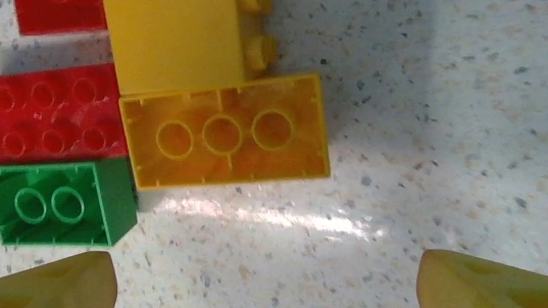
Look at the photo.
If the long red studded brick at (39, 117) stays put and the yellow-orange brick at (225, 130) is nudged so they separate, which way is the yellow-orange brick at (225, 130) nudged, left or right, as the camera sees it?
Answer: right
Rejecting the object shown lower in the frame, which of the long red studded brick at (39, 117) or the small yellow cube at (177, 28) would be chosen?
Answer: the small yellow cube
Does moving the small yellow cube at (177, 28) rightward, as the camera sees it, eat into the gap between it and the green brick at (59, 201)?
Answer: no
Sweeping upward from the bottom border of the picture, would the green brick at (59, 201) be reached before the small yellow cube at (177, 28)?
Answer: yes
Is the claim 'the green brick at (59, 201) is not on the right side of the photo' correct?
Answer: yes
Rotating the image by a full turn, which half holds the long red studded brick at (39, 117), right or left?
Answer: left
